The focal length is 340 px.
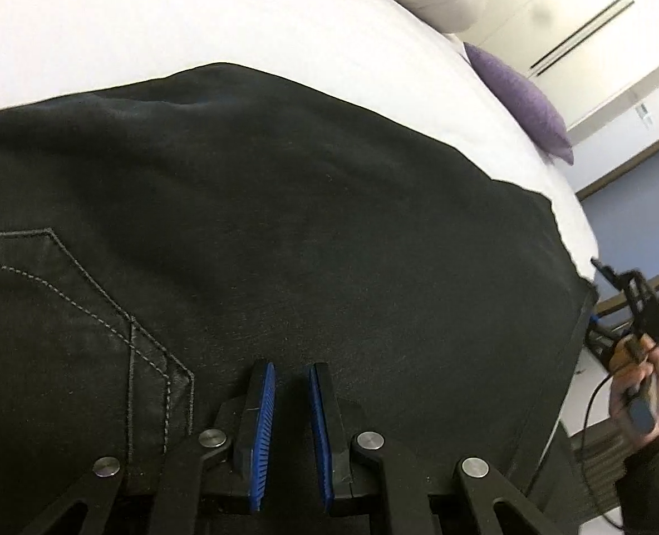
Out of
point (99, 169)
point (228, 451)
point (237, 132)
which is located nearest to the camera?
point (228, 451)

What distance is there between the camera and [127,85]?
137mm

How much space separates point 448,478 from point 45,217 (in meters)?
0.16

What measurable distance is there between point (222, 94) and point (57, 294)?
13.2 centimetres

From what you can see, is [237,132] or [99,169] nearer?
[99,169]

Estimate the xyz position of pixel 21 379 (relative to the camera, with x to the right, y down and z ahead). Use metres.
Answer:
(-0.097, 0.034, 0.071)

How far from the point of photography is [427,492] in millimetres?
66

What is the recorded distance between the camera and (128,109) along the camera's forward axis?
4.91 inches

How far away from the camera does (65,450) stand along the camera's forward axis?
2.80 inches

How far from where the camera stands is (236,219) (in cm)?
13.6

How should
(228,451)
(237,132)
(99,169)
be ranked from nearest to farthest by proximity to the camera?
(228,451) → (99,169) → (237,132)

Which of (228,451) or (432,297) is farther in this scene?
(432,297)

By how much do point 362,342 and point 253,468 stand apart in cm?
8.4

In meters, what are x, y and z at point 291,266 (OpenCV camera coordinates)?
(-0.016, 0.000, 0.142)

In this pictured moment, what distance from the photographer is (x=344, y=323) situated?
0.474ft

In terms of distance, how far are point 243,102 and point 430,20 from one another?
1.03 m

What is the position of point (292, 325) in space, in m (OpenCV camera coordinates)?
(-0.014, 0.022, 0.132)

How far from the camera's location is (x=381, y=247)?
6.86 inches

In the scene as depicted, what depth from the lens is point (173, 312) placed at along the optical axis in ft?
0.36

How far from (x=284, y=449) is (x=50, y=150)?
0.497 ft

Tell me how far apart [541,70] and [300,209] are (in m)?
2.93

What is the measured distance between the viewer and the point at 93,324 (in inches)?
3.63
